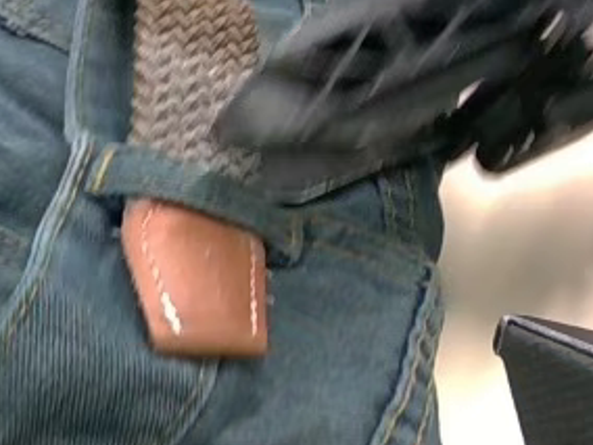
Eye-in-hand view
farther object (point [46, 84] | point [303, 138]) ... point [46, 84]
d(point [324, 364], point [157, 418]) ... 0.05 metres
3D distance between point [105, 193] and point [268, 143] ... 0.04 metres
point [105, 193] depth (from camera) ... 0.20 metres
